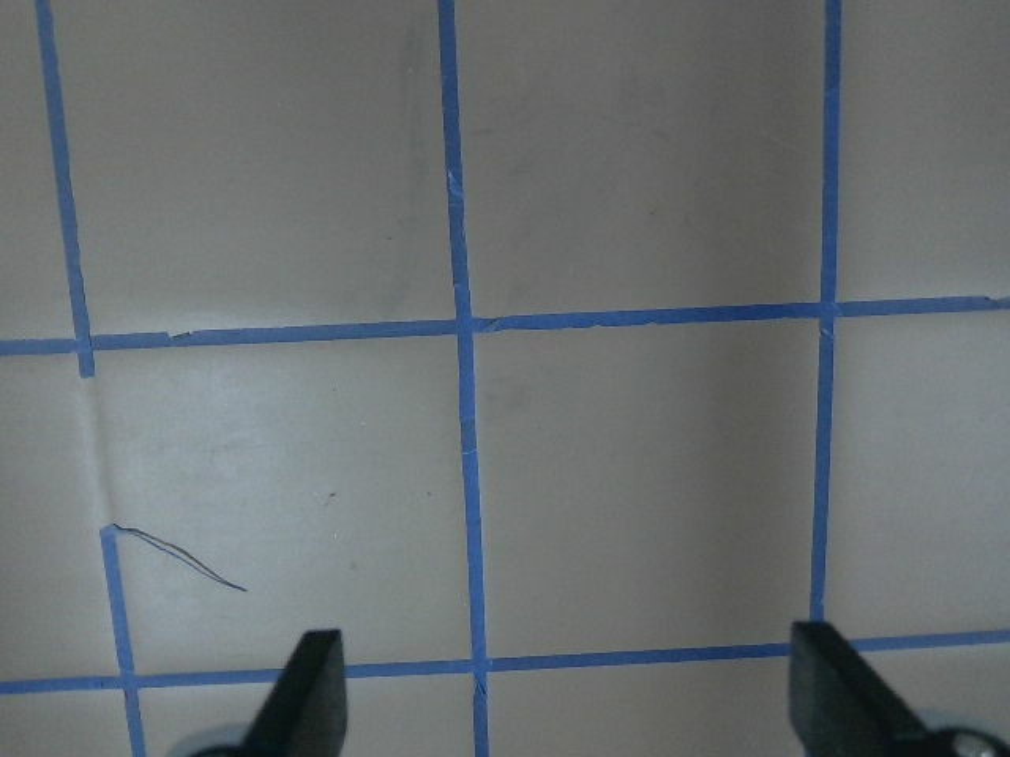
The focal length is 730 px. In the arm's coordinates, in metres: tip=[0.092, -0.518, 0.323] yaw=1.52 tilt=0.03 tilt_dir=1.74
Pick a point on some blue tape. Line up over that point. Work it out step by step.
Blue tape: at (82, 343)
Spot straight below the gripper: (516, 419)
Error right in the image ≈ -0.280 m
Error up in the image ≈ 0.058 m
Image right, in the arm's axes = (cos(yaw), sin(yaw)) = (cos(1.52), sin(1.52)) = (0.051, 0.999)
Image up, in the arm's axes = (-sin(yaw), cos(yaw)) = (-0.999, 0.051)
Move = error right × image right + error up × image up = -0.280 × (0.051, 0.999) + 0.058 × (-0.999, 0.051) = (-0.072, -0.277) m
Goal = tip + move = (0.092, -0.518) + (-0.072, -0.277) = (0.020, -0.795) m
Length of the move = √((-0.072)² + (-0.277)²) = 0.286 m
Already lined up (within 0.02 m)? 0.286 ≥ 0.02, so no
